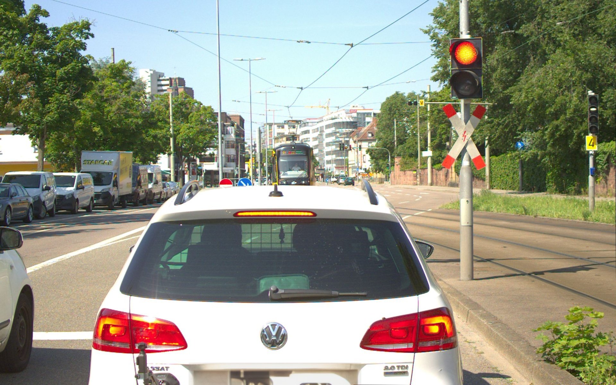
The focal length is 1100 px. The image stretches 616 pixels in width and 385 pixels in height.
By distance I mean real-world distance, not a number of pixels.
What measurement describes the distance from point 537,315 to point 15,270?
4962 mm

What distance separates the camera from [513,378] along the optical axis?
8.26 m

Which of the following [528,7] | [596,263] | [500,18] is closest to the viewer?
[596,263]

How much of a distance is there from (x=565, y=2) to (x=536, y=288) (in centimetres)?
4477

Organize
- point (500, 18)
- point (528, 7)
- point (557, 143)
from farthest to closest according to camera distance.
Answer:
1. point (528, 7)
2. point (500, 18)
3. point (557, 143)

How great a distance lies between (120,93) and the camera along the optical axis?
65.4 metres

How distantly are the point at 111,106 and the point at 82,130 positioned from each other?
3.11 metres

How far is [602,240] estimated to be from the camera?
21.9 metres

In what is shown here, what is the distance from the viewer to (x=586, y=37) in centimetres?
5652

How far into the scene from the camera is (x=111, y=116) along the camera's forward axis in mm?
64658

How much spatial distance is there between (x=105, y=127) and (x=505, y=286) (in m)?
61.3

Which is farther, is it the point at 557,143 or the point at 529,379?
the point at 557,143

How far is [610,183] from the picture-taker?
5206 cm

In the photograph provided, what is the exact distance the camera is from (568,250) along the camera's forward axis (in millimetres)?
19028

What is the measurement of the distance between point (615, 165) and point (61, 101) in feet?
88.5

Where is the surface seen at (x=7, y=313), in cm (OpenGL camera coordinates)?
(-210, -88, -774)

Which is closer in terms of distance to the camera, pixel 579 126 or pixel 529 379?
pixel 529 379

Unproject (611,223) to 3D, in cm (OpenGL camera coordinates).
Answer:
(761, -87, -2743)

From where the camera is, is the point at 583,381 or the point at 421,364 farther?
the point at 583,381

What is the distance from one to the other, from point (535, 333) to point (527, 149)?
6000cm

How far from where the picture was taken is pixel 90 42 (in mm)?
55704

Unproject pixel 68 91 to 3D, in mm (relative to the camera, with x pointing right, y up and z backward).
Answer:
(-11921, 4859, -55289)

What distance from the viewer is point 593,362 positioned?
7.60 m
